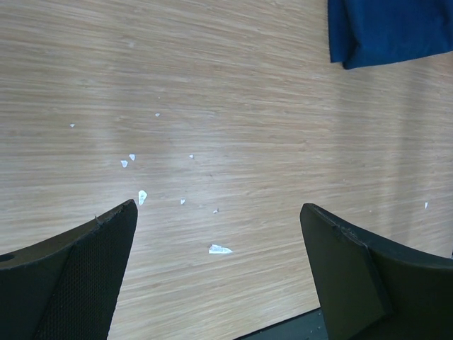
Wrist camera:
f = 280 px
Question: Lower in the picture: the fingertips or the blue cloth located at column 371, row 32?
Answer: The fingertips are lower in the picture.

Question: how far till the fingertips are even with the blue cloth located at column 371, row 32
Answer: The approach-axis offset between the TCP and the blue cloth located at column 371, row 32 is 33.5 centimetres.

